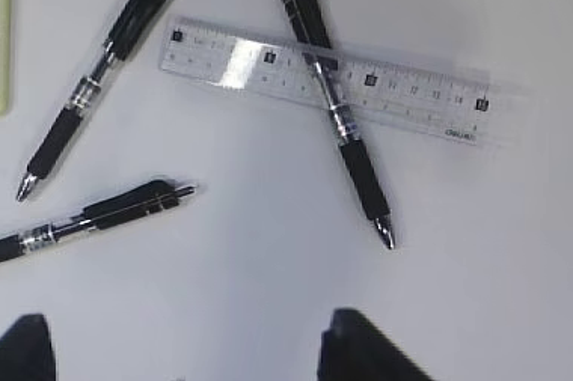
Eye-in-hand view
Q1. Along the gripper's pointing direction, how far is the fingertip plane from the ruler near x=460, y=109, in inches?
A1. 9.0 in.

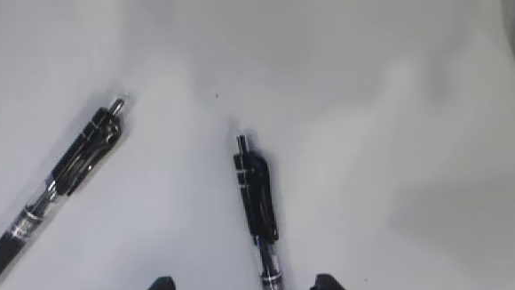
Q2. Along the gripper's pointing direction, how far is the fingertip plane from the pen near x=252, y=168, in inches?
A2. 3.8 in.

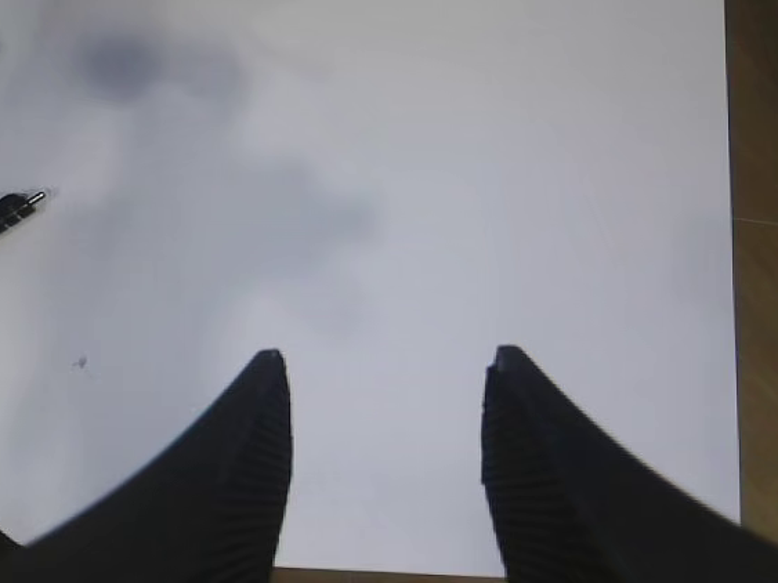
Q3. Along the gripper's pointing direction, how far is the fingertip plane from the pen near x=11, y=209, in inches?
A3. 9.9 in.

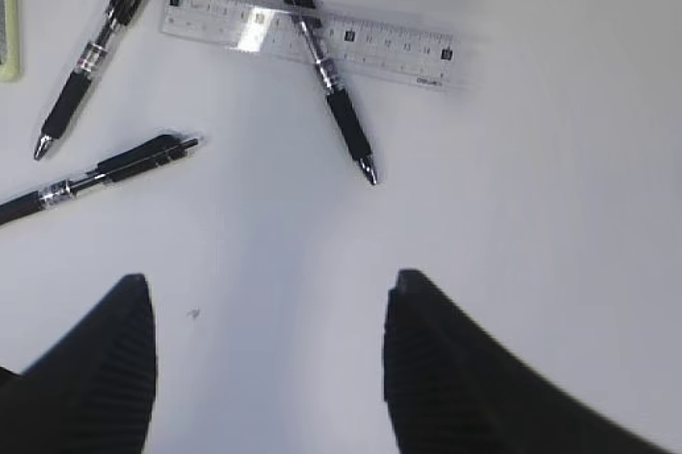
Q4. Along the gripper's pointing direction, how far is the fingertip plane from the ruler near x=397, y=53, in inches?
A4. 8.9 in.

